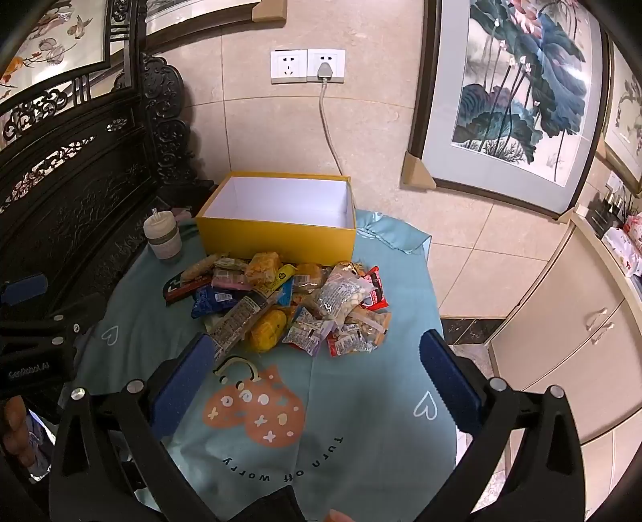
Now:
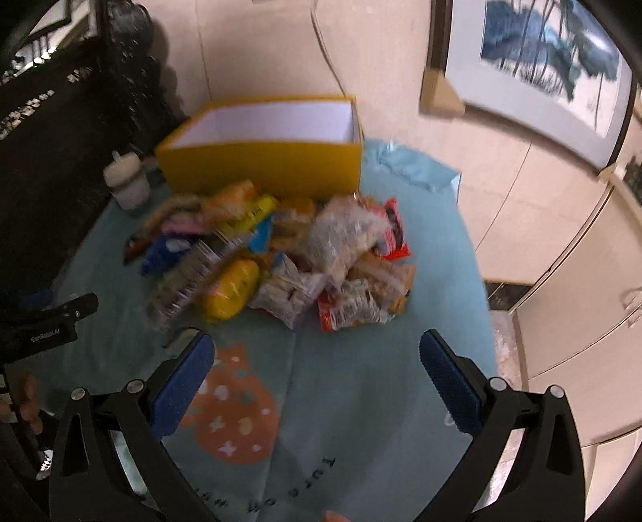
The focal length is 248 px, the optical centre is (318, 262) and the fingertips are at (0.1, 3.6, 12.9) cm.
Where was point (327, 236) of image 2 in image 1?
[332, 296]
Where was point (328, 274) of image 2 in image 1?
[333, 320]
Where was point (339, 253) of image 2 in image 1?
[340, 307]
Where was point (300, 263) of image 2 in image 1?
[314, 313]
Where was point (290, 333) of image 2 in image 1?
[310, 358]
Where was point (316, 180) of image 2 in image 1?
[321, 252]
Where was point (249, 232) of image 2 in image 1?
[278, 291]
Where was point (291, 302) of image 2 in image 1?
[310, 338]
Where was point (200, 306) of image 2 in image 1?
[248, 342]
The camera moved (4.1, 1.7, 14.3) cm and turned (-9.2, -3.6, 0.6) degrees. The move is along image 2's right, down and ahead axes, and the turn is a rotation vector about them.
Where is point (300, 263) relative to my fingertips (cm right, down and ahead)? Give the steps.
Same point in image 1: (314, 313)
Lens distortion: small
With the camera's turn undone = (314, 313) rotated by (9.2, 3.6, -0.6) degrees = (330, 272)
Shift in x = 330 - 300 = 30 px
Pixels from centre = 330 - 318 = 12 px
Depth = (focal length * move right - pixels from centre * move ahead) / shift = (248 * 4.1 - 12 * 14.3) / 30 = (1016.8 - 171.6) / 30 = 845.2 / 30 = 28.2 cm
Right of the camera = (x - centre x) * depth / focal length = (300 - 318) * 28.2 / 248 = -2.0 cm
Down from the camera = (y - centre y) * depth / focal length = (263 - 262) * 28.2 / 248 = 0.1 cm
From the fingertips = (right, down, depth) - fingertips = (-2.0, 0.1, 28.2) - (0.1, 3.6, 12.9) = (-2.1, -3.5, 15.3) cm
If I closed now, would that point be between the fingertips? no
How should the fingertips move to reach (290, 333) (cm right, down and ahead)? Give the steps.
Same point in image 1: (310, 358)
Lens distortion: small
With the camera's turn undone = (310, 358) rotated by (9.2, 3.6, -0.6) degrees = (326, 315)
Shift in x = 326 - 290 = 36 px
Pixels from centre = 326 - 318 = 8 px
Depth = (focal length * move right - pixels from centre * move ahead) / shift = (248 * 4.1 - 8 * 14.3) / 36 = (1016.8 - 114.4) / 36 = 902.4 / 36 = 25.1 cm
Right of the camera ≈ -3.0 cm
Down from the camera ≈ 7.5 cm
From the fingertips = (right, down, depth) - fingertips = (-3.0, 7.5, 25.1) - (0.1, 3.6, 12.9) = (-3.1, 3.9, 12.2) cm
If I closed now, would that point be between the fingertips? no
